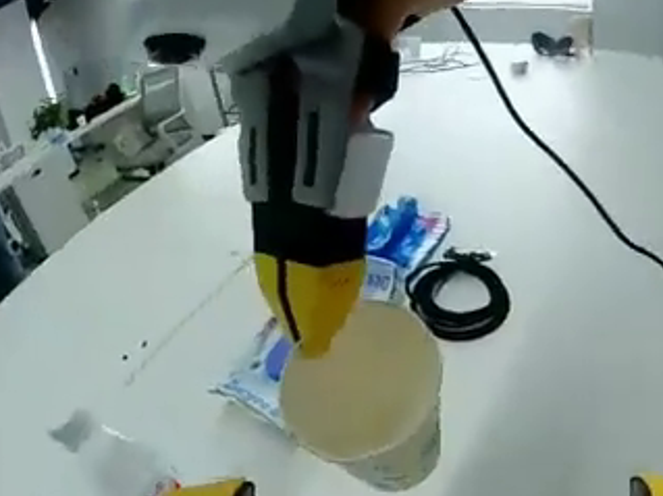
### Which one is closer up, the spot at pixel (447, 111) or the spot at pixel (422, 221)?
That's the spot at pixel (422, 221).

### Need the closer of the spot at pixel (86, 179) and the spot at pixel (225, 430) to the camera.
The spot at pixel (225, 430) is closer to the camera.

### Which lies at a shorter distance from the camera: the spot at pixel (560, 21) or the spot at pixel (485, 125)?
The spot at pixel (485, 125) is closest.

### Taking 0.32 meters as the threshold, is the spot at pixel (323, 368) beyond it from the camera?
No

### How far are the spot at pixel (560, 21) and the spot at pixel (485, 125) from each other? A rough figure will do.
Roughly 1.61 meters.

